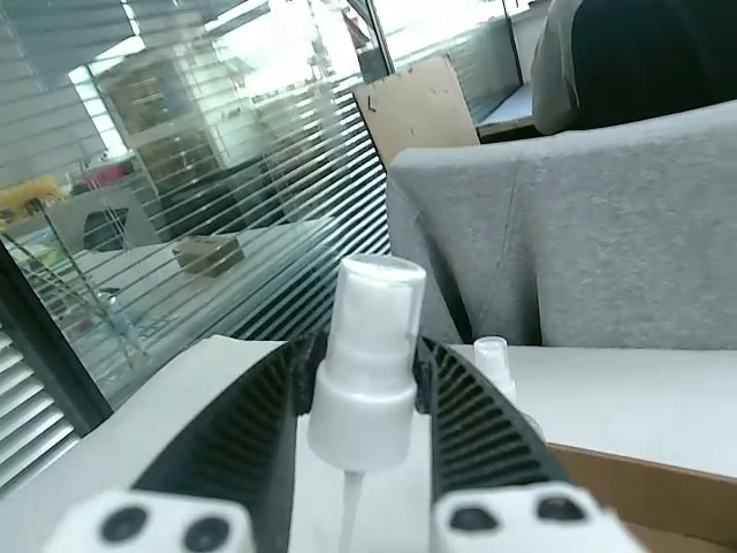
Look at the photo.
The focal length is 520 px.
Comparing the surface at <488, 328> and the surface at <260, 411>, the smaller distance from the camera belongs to the surface at <260, 411>.
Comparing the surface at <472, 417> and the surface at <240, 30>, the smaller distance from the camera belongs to the surface at <472, 417>.
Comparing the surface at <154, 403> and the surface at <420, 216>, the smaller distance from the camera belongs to the surface at <420, 216>.
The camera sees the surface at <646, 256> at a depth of 0.419 m.
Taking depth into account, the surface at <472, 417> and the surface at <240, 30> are 0.979 m apart.
